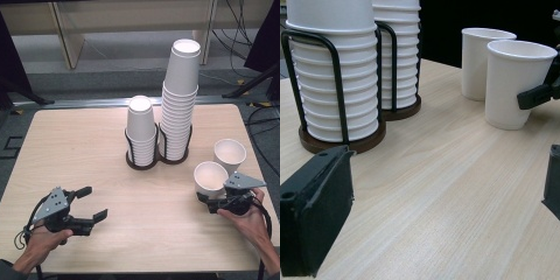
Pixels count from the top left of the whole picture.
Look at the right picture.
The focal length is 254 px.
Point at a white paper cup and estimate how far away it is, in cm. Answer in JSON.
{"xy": [517, 82], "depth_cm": 32.3}
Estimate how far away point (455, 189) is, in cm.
25.4
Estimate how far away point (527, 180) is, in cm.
27.4
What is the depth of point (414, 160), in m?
0.291
